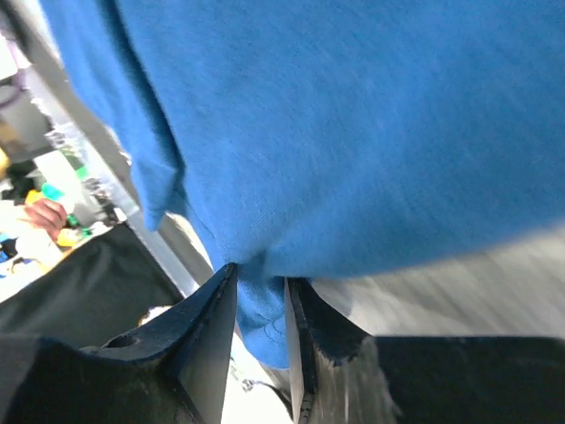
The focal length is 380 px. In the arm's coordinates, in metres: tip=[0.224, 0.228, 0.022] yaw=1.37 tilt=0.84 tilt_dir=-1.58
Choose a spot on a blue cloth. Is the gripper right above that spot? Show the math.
Blue cloth: at (330, 138)
Where the gripper would land: (260, 273)
Gap right in the picture ~ 0.013 m
Gap up in the picture ~ 0.073 m
Picture right, in the arm's axes = (cos(yaw), sin(yaw)) = (cos(1.37), sin(1.37)) = (0.199, 0.980)
Picture up, in the arm's axes = (-sin(yaw), cos(yaw)) = (-0.980, 0.199)
Move = gap right * picture right + gap up * picture up = 0.013 * (0.199, 0.980) + 0.073 * (-0.980, 0.199) = (-0.069, 0.027) m
Goal = tip + move = (0.224, 0.228) + (-0.069, 0.027) = (0.155, 0.255) m
Distance to move = sqrt((-0.069)**2 + 0.027**2) = 0.074 m
Lined up (within 0.02 m)? 0.074 >= 0.02, so no
